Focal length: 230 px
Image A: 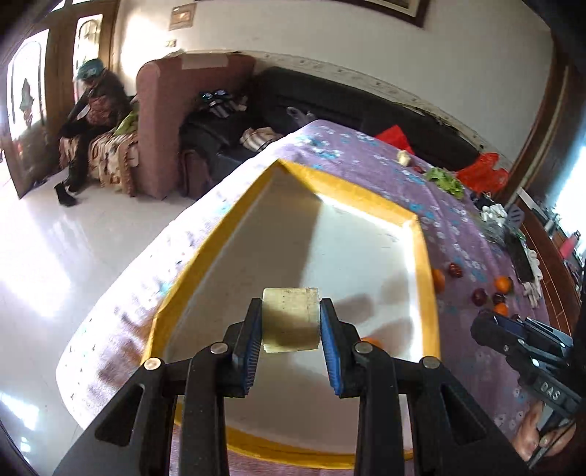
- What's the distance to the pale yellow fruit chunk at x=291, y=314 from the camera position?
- The depth is 10.6 centimeters.
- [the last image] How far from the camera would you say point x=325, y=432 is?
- 13.0 centimeters.
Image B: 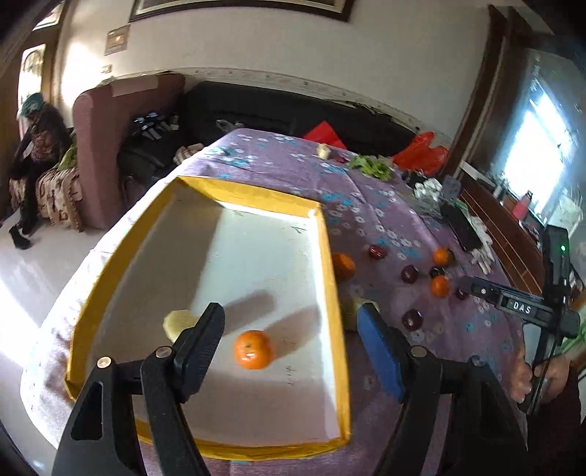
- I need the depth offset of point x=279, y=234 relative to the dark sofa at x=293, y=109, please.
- Estimated -100.4 centimeters.
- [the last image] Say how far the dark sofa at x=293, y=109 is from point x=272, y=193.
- Straight line: 130.9 centimeters.
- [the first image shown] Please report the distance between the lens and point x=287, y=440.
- Maybe 12.2 centimeters.
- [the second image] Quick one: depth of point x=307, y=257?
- Its depth is about 29.8 centimeters.
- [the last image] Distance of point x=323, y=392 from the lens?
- Roughly 17.3 centimeters from the viewpoint.
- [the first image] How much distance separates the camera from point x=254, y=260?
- 22.8 centimeters.
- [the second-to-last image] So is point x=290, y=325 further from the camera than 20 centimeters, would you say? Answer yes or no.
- no
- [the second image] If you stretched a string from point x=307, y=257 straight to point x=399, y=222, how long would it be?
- 26.2 centimeters
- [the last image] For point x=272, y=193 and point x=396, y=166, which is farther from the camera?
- point x=396, y=166
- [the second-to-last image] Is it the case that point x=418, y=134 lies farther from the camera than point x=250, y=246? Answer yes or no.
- yes
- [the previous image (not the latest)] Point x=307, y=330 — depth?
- I'd say 10.5 centimeters.
